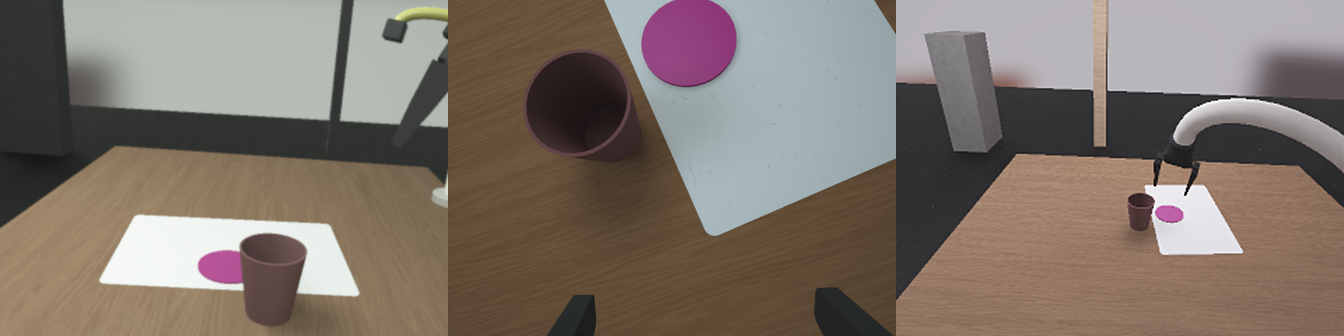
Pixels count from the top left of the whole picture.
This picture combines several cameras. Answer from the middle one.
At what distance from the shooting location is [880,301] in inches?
12.99

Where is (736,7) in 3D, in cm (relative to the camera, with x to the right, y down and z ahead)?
(6.9, -17.4, 39.4)

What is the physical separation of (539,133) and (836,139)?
0.906 feet

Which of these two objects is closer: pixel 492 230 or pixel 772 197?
pixel 772 197

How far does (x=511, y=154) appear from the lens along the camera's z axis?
400 millimetres

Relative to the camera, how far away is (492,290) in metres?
0.378

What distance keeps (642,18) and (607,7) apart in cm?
4.4

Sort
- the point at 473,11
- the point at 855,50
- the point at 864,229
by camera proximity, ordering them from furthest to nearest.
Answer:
1. the point at 473,11
2. the point at 855,50
3. the point at 864,229

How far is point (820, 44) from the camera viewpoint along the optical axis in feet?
1.232

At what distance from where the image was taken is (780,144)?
0.364 metres

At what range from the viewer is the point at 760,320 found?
34.0cm

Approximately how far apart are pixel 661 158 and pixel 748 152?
89 mm

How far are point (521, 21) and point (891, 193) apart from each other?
0.439 metres

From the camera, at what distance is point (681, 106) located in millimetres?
383

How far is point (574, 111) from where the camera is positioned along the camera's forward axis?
1.191 ft

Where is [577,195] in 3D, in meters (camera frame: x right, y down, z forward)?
(-0.099, 0.029, 0.383)
